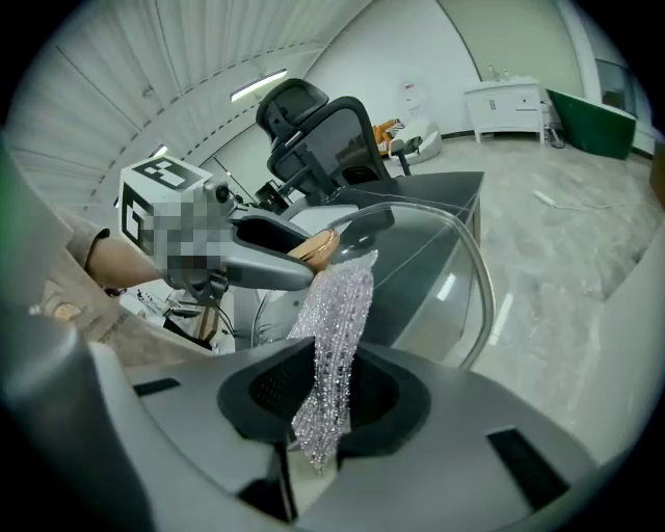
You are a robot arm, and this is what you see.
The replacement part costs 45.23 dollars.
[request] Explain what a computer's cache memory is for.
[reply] Cache memory keeps frequently used data close to the processor so it can be reached quickly.
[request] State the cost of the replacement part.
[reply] The replacement part costs 45.23 dollars.
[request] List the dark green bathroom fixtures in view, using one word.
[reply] Bathtub
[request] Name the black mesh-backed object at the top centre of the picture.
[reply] It is an office chair.
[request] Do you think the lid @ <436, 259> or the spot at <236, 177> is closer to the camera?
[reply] The lid @ <436, 259> is in front.
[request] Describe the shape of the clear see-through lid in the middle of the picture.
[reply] The clear lid is round.
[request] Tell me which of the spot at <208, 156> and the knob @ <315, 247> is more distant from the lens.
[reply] The spot at <208, 156> lies farther out.
